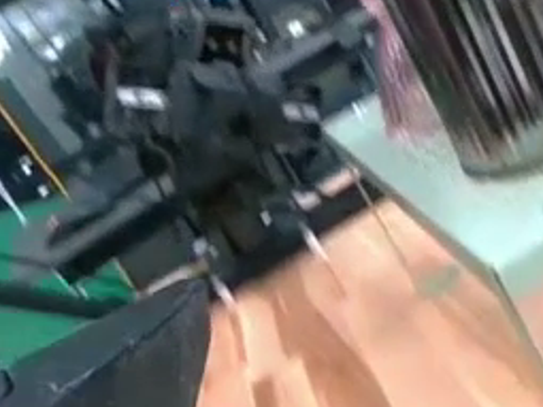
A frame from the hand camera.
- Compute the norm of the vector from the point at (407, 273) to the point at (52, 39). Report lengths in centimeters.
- 349.9 centimetres.
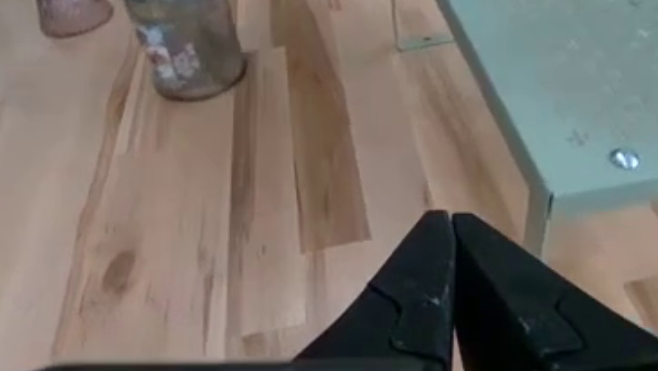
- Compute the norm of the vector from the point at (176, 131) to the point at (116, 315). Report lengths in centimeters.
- 15.6 centimetres.
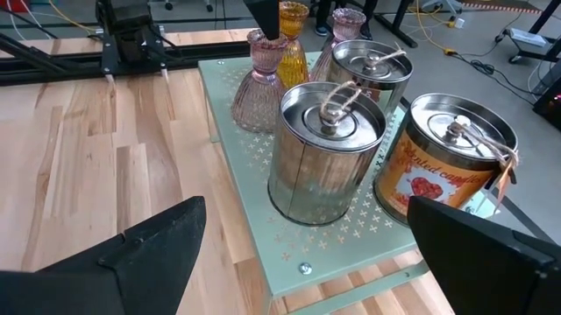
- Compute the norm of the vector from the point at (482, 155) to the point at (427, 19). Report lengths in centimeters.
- 400.0 centimetres.
